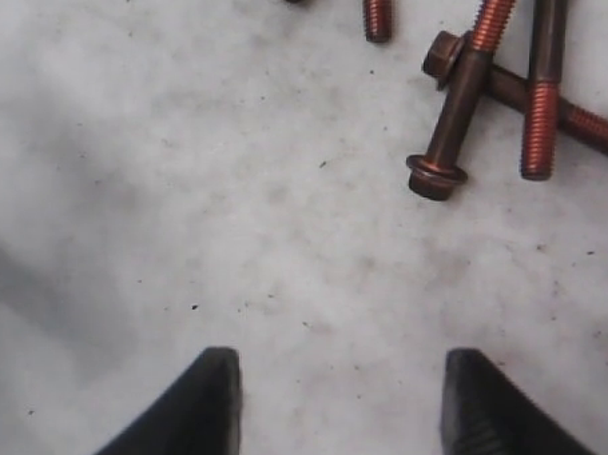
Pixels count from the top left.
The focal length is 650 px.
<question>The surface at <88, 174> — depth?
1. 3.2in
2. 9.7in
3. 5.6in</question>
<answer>2. 9.7in</answer>
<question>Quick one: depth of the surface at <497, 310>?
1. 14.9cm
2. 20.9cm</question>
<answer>2. 20.9cm</answer>
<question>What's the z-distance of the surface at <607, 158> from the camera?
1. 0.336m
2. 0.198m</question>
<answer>2. 0.198m</answer>
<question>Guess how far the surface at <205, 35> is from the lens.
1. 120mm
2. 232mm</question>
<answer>2. 232mm</answer>
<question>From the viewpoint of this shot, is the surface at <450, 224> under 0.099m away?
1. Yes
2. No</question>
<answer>2. No</answer>
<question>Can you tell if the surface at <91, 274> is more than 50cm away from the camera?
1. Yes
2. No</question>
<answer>2. No</answer>
